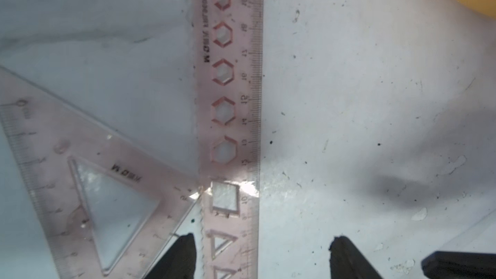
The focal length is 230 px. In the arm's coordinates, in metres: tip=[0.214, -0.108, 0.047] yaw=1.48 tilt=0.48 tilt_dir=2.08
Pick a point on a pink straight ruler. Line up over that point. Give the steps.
Pink straight ruler: pixel (232, 127)
Going straight down, the gripper lands at: (242, 204)
Error right in the picture ≈ -0.005 m
Error up in the picture ≈ 0.041 m
Picture right, in the arm's axes = (cos(yaw), sin(yaw)) = (cos(1.48), sin(1.48)) = (0.091, 0.996)
Picture up, in the arm's axes = (-sin(yaw), cos(yaw)) = (-0.996, 0.091)
Move = error right × picture right + error up × picture up = -0.005 × (0.091, 0.996) + 0.041 × (-0.996, 0.091) = (-0.041, -0.001) m
New position = tip + move = (0.214, -0.108) + (-0.041, -0.001) = (0.173, -0.109) m
Distance to move = √((-0.041)² + (-0.001)²) = 0.041 m
Lined up to begin with (within 0.02 m)? 0.041 ≥ 0.02, so no
